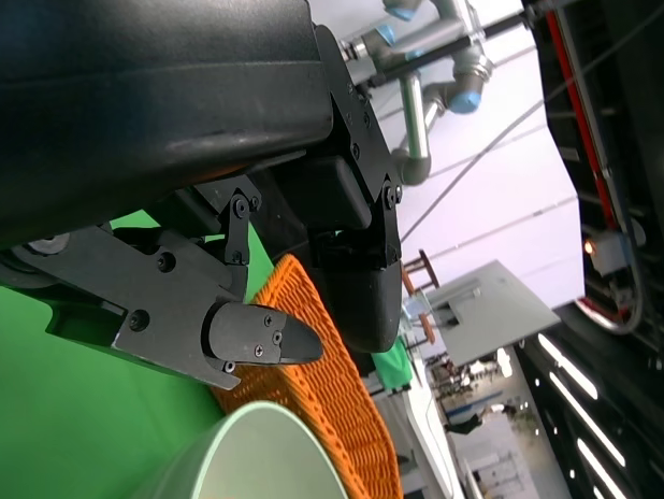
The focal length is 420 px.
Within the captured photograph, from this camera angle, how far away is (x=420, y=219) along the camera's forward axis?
2088mm

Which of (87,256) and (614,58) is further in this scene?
(614,58)

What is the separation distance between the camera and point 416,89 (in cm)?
137.7

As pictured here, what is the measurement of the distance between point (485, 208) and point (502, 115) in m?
0.438

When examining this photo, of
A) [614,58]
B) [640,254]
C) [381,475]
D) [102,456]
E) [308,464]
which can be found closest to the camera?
[102,456]

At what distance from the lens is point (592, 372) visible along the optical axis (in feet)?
17.119

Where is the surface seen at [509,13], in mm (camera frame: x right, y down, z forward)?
(767, -1018, 1778)

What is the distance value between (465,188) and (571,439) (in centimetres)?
482.9

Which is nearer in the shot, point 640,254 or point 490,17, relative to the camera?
point 490,17

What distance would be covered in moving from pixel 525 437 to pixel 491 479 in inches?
26.50

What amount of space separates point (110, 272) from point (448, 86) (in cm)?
174.7

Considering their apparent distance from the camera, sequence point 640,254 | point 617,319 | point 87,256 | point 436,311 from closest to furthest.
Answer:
point 87,256 < point 436,311 < point 640,254 < point 617,319

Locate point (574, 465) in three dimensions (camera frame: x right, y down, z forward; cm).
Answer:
(307.3, 273.4, 518.6)

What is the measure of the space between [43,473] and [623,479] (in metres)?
6.580

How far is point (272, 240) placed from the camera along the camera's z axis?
0.919m

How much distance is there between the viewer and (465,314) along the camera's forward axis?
148.5 centimetres

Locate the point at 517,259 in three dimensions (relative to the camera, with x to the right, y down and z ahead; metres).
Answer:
(0.946, 0.052, 2.118)

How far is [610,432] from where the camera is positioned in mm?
5029

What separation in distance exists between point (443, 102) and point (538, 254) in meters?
0.972

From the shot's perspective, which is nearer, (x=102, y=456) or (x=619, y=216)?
(x=102, y=456)

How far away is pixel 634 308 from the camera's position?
14.337 ft

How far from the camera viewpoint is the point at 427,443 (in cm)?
111.7

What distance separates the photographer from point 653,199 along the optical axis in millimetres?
3495
